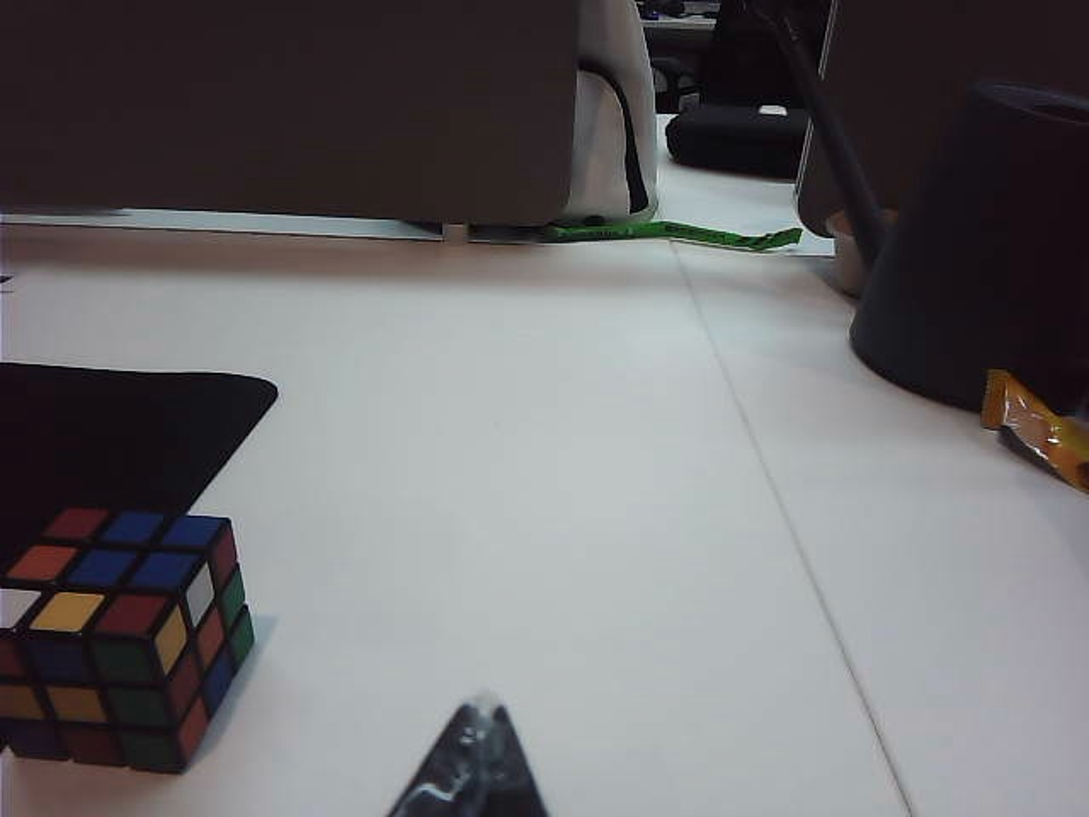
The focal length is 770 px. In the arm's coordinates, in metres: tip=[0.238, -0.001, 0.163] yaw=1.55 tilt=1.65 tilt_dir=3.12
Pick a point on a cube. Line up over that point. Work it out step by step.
Cube: pixel (126, 642)
Going straight down, the gripper lands: below the picture
Offset right in the picture: about -0.111 m
Offset up in the picture: about 0.095 m
Picture right, in the arm's axes = (cos(yaw), sin(yaw)) = (cos(1.55), sin(1.55)) = (0.021, 1.000)
Picture up, in the arm's axes = (-sin(yaw), cos(yaw)) = (-1.000, 0.021)
Move = offset right * picture right + offset up * picture up = -0.111 * (0.021, 1.000) + 0.095 * (-1.000, 0.021) = (-0.097, -0.109) m
Target = tip + move = (0.238, -0.001) + (-0.097, -0.109) = (0.141, -0.110) m
Distance to move = sqrt((-0.097)^2 + (-0.109)^2) = 0.146 m
Already lined up (within 0.02 m)? 0.146 >= 0.02, so no
